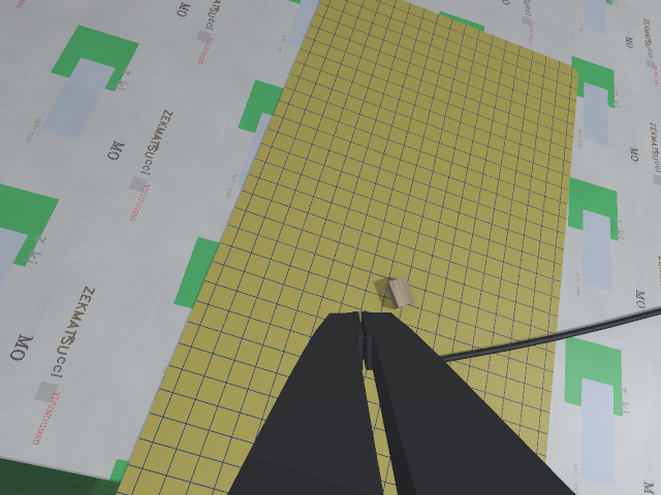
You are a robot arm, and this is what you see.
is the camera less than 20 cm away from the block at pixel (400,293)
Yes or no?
no

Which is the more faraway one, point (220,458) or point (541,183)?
point (541,183)

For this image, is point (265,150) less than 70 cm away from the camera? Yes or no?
yes

